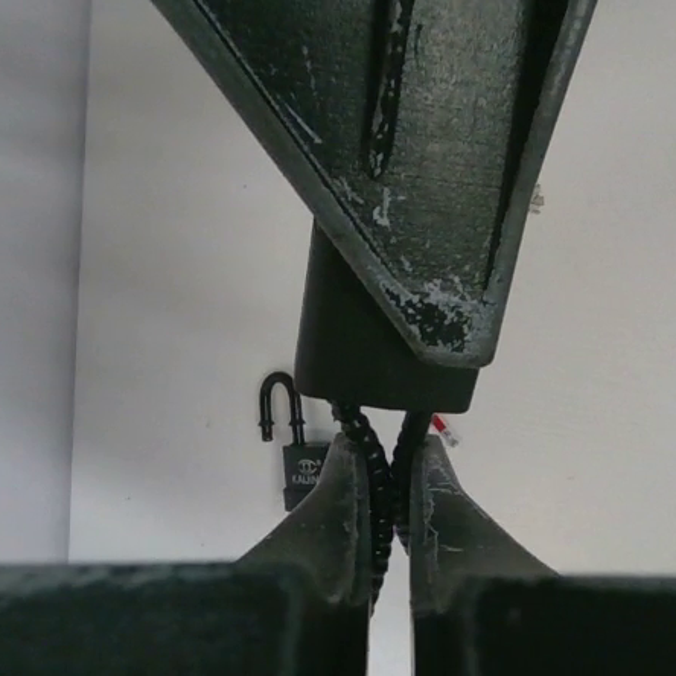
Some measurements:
What is the lateral distance, with direction, from the gripper tips to the small black padlock (inches)?
Estimate: 2.7 inches to the left.
Depth estimate for the small black padlock, please. [inches]
It's roughly 18.0 inches from the lens.
